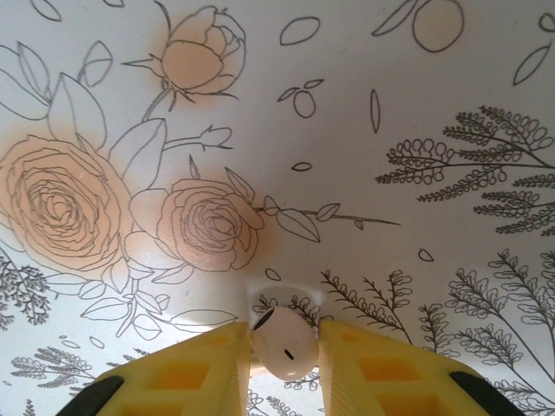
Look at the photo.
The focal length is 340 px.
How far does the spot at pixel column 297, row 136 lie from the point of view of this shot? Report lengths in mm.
74mm
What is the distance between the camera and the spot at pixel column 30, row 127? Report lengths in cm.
8.3cm
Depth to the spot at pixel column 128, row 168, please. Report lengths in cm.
8.3cm
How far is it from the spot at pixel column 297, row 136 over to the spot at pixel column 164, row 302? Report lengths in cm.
6.1cm
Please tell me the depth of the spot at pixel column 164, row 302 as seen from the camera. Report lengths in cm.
9.7cm
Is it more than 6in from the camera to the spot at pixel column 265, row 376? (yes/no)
no
